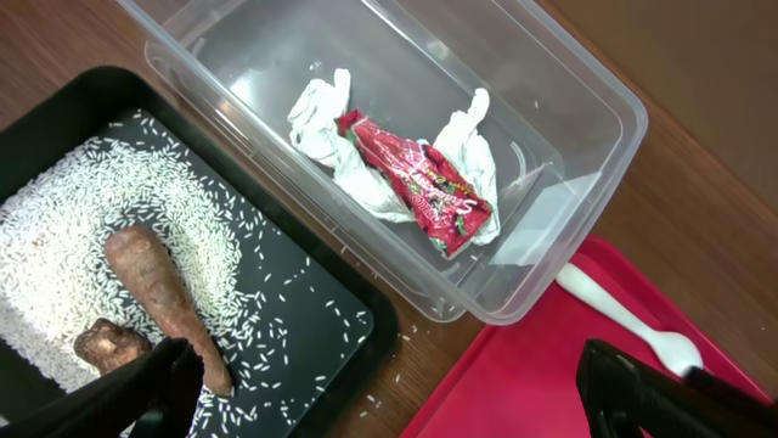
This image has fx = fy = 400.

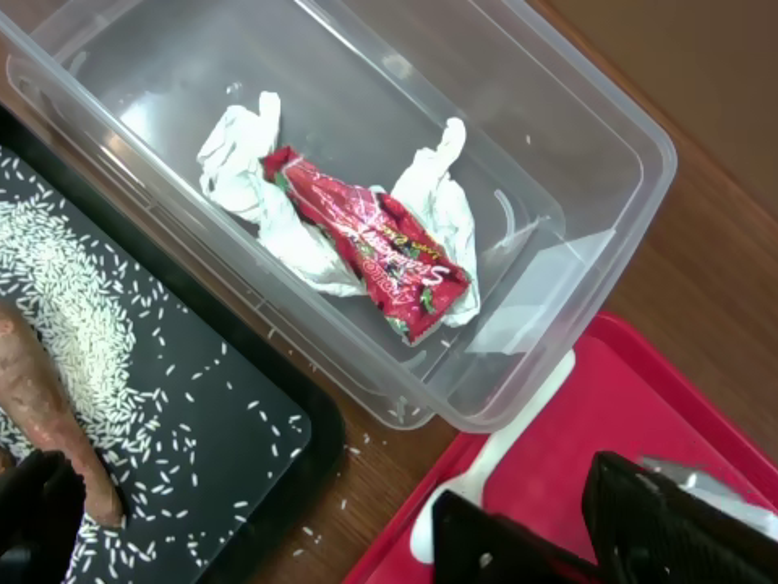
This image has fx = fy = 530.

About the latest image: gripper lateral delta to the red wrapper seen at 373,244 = Right by 24 millimeters
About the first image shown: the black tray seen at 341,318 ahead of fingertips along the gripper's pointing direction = 162 millimeters
